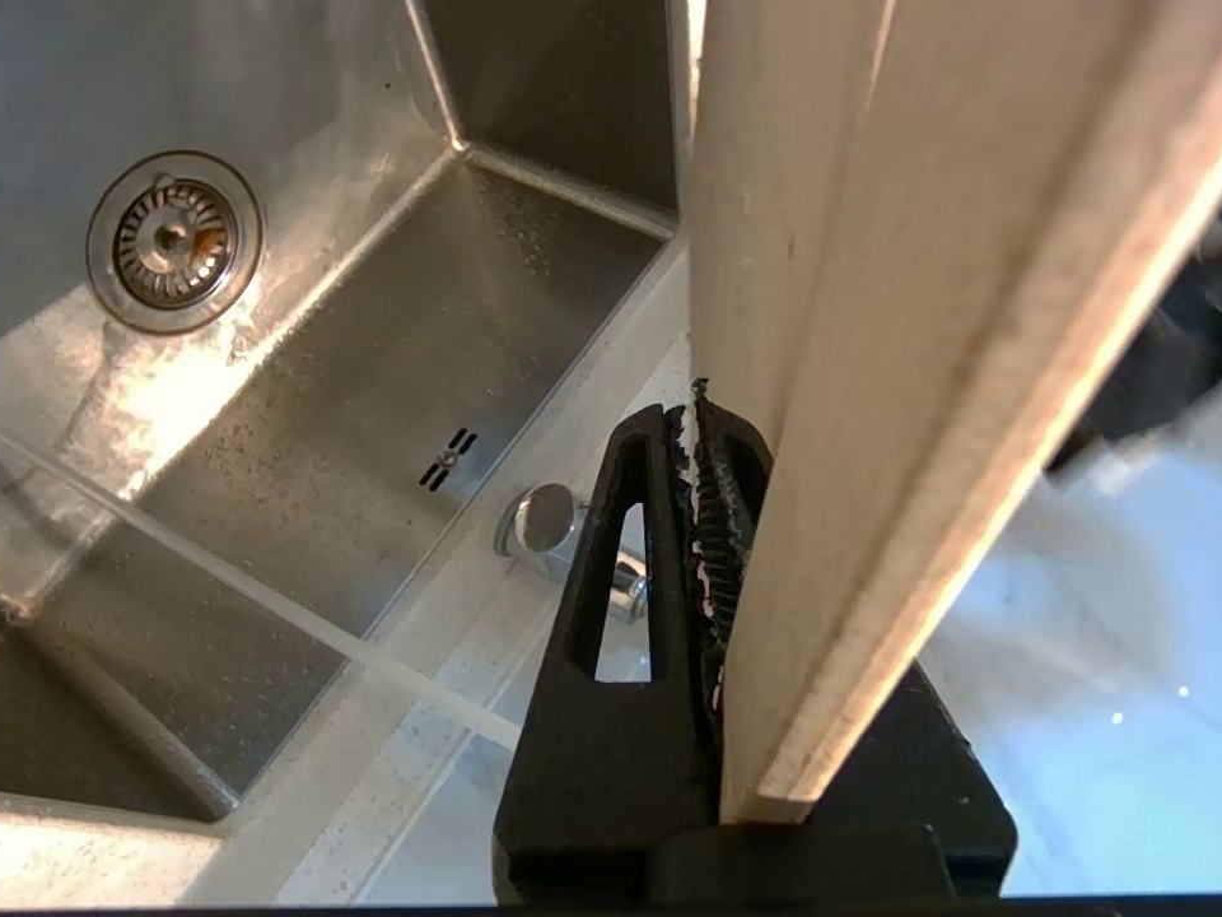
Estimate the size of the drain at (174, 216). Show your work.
Real size ≈ 11.2 cm
Edge pixels: (174, 152), (174, 331)
Size in the image = 331 − 152 = 179 px
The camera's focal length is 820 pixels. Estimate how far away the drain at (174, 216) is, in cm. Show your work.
Distance = focal length × real size / size in the image = 820 × 11.2 / 179 = 51.3 cm
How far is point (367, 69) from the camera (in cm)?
56.9
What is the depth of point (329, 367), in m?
0.592
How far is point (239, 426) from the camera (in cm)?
57.6
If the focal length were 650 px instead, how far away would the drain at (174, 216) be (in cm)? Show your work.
Distance = focal length × real size / size in the image = 650 × 11.2 / 179 = 40.7 cm
